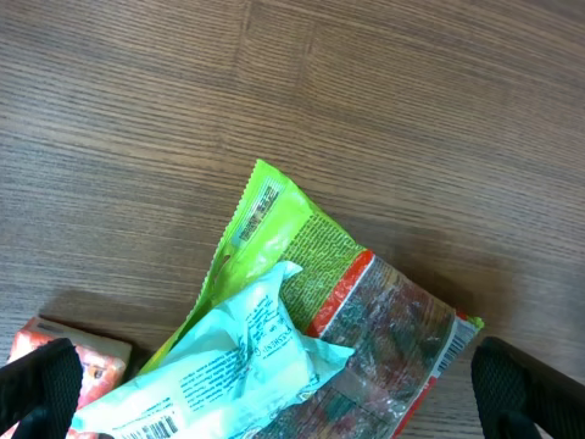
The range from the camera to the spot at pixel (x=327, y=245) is 21.7 centimeters.
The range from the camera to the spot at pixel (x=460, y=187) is 25.5 centimeters.
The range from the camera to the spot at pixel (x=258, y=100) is 21.7 centimeters.
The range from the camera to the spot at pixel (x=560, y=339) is 29.0 centimeters.
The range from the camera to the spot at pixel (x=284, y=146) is 22.4 centimeters.
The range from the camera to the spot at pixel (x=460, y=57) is 24.5 centimeters.
